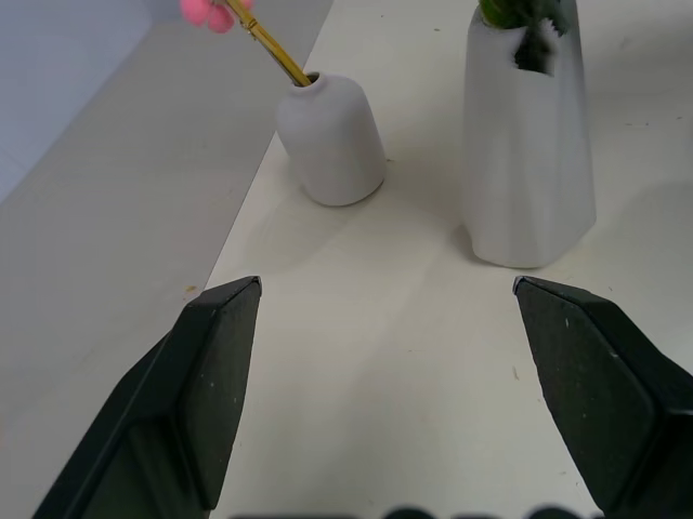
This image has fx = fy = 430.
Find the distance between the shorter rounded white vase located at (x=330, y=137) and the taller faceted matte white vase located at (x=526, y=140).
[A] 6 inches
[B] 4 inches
A
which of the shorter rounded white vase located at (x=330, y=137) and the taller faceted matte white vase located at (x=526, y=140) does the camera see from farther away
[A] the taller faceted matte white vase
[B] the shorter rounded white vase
B
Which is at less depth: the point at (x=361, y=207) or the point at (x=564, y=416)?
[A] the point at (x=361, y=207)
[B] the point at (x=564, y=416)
B
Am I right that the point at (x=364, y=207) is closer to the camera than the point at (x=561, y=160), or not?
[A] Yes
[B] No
B
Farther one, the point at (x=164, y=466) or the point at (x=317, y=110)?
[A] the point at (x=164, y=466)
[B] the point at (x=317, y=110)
B
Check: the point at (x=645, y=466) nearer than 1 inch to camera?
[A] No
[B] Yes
A
